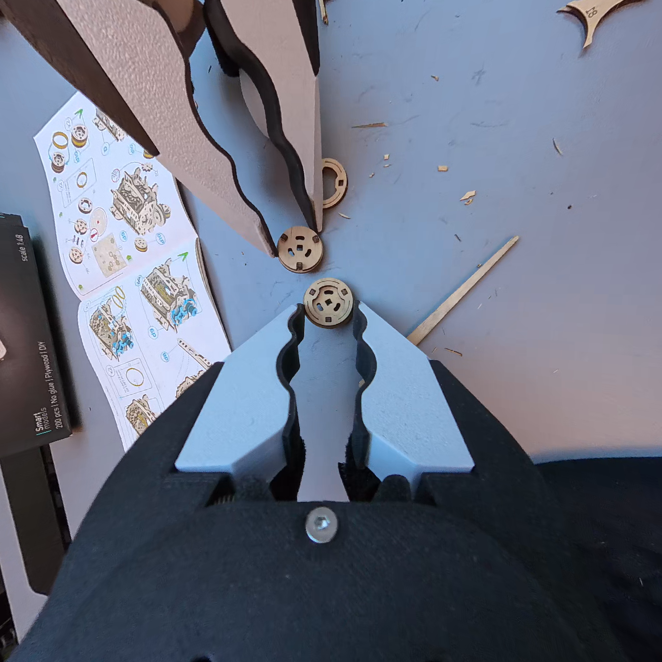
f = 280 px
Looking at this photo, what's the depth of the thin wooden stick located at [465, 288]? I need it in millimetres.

Roughly 132 millimetres.

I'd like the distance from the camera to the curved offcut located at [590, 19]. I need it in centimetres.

Around 11 centimetres.

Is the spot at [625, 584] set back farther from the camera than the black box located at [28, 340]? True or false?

false

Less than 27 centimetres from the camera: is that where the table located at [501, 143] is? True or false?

true

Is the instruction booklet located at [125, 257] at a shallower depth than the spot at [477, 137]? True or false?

false

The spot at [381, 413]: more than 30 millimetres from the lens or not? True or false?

true

